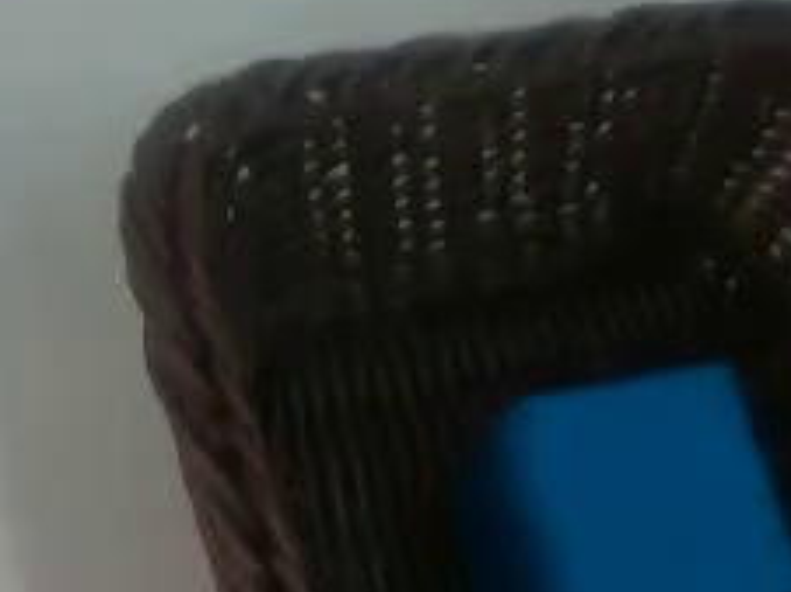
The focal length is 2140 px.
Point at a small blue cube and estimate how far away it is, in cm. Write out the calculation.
Pixel: (631, 544)
Opposite edges: (473, 577), (771, 486)
Size in pixels = sqrt((771 - 473)^2 + (577 - 486)^2) = 312 px
Actual size: about 6.5 cm
Depth = focal length * actual size / size in pixels = 2140 * 6.5 / 312 = 44.6 cm
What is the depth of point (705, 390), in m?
0.433
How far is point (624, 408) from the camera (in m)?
0.427
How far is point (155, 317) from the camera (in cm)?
41.2
